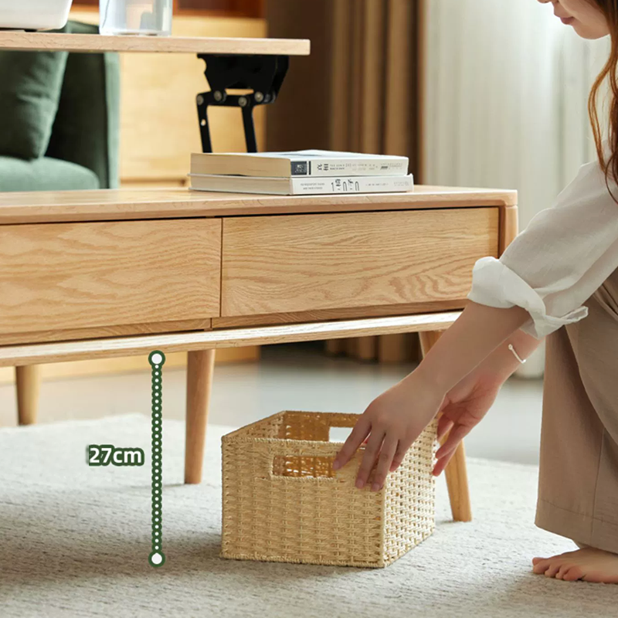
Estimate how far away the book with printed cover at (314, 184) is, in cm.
375.8
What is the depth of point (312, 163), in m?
3.77
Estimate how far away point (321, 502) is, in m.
3.68
